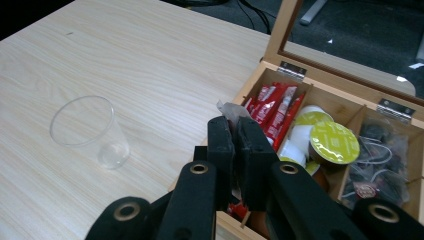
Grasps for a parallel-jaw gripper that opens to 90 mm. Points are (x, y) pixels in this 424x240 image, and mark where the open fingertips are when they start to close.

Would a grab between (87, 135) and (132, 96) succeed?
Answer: No

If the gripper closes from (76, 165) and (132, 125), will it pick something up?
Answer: Yes

